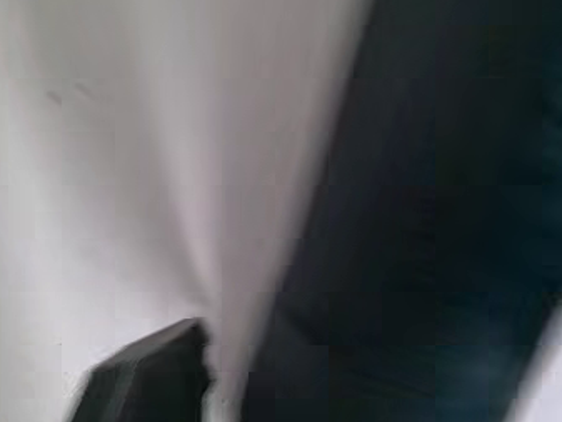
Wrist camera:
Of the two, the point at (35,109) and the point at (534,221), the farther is the point at (35,109).
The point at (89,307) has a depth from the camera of 12.0 centimetres.
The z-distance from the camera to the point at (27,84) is 10.7 centimetres.
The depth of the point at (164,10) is 10.0 centimetres.
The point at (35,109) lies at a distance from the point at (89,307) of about 3.6 centimetres.
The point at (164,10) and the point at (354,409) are 6.4 centimetres apart.
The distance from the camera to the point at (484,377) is 8.6 centimetres.
